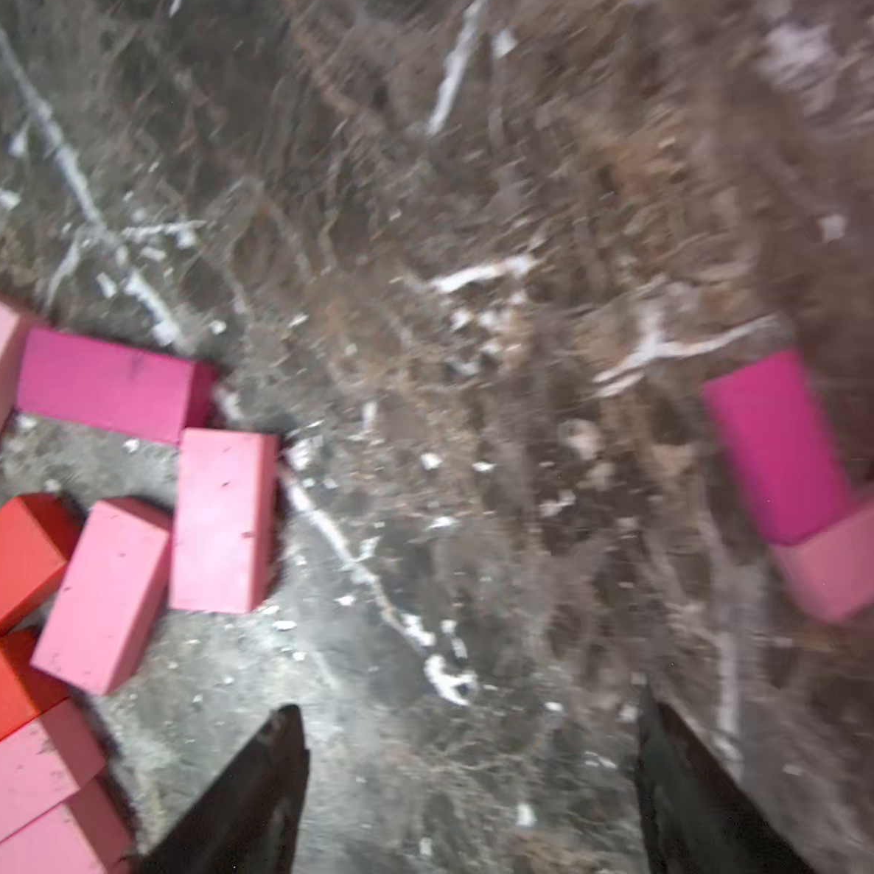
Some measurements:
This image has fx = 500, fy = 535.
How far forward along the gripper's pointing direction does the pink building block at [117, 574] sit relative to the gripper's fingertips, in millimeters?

75 mm

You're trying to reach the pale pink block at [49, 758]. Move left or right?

left

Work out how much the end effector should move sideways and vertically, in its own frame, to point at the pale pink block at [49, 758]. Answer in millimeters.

left by 151 mm; down by 85 mm

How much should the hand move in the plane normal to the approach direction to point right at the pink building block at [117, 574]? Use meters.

left by 0.126 m; down by 0.030 m

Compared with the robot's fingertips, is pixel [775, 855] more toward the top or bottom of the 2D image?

bottom

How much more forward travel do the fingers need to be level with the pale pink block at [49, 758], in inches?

1.9 in

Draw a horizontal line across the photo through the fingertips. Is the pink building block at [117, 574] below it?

no

